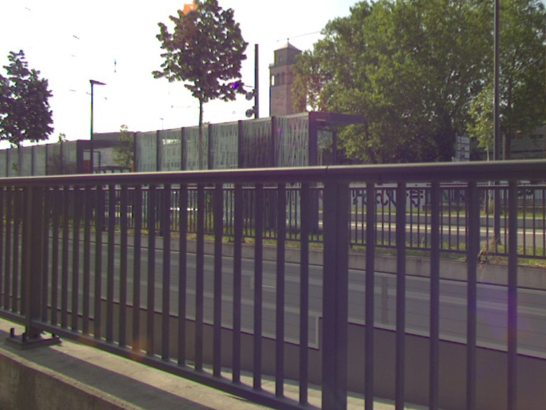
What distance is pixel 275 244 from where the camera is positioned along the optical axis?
11066mm

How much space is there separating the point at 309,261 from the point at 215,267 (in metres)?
2.43

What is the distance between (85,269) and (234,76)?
5.71 meters

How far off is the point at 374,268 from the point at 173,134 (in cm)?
974

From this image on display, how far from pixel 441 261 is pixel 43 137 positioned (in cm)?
1742

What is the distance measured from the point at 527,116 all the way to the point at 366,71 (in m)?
17.2

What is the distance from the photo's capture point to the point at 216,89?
45.4 feet

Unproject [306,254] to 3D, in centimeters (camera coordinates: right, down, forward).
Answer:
(57, 78, 985)

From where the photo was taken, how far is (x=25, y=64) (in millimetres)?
21395

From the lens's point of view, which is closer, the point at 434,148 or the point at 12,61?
the point at 12,61

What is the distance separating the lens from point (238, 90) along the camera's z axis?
46.2ft

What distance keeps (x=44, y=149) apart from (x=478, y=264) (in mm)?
19057

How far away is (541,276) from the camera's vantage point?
23.2 ft

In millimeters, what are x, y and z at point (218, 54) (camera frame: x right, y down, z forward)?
(-1204, -3275, 13432)

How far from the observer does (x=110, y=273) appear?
1427 centimetres

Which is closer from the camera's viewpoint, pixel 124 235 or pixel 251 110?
pixel 124 235

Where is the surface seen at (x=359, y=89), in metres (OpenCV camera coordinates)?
(7.48, -9.62, 50.52)

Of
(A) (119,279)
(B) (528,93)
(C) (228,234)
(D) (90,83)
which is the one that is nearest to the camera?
(C) (228,234)

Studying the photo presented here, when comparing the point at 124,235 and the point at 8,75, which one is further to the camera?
the point at 8,75

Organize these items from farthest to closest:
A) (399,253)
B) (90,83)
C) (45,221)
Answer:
(90,83) > (399,253) > (45,221)

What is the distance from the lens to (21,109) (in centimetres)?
2139

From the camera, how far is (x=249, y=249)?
35.7 feet

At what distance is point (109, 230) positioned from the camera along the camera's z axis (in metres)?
14.1
